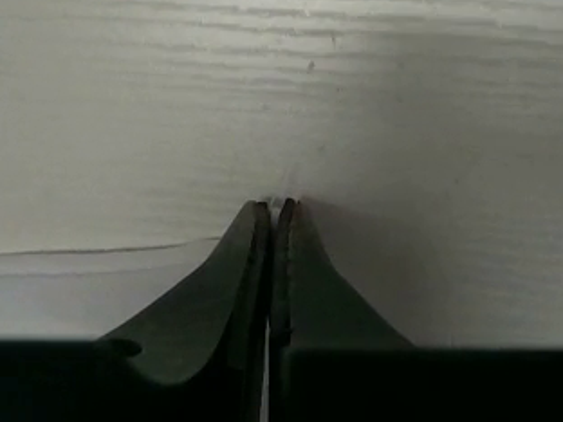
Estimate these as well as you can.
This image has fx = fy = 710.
Checking: how far is the surface at column 161, row 9 from my camera right now? I need it in mm. 147 mm.
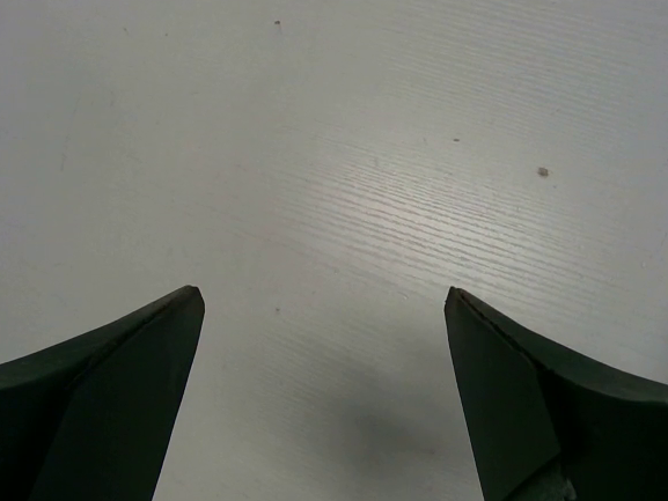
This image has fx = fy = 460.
Checking: how far is the surface at column 485, row 110 from my camera right now? I need it in mm. 279 mm.
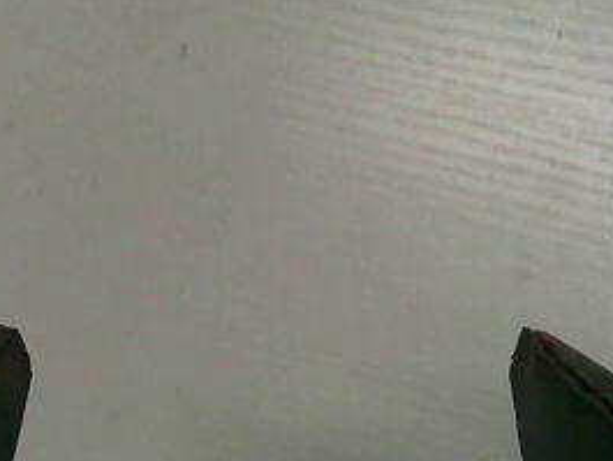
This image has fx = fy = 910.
Checking: how far is the surface at column 24, row 262 from my camera right now? I need it in mm. 308 mm.
